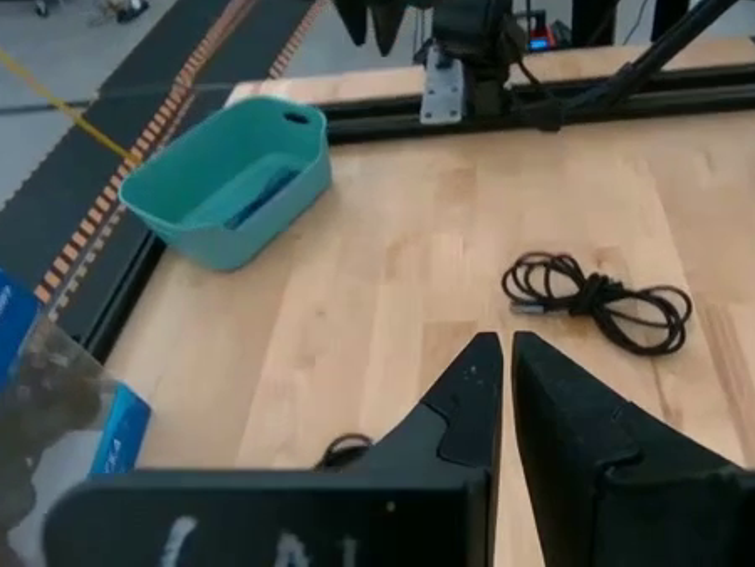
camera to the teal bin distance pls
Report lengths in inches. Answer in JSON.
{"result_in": 25.1}
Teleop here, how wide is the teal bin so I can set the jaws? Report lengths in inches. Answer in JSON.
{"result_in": 8.4}
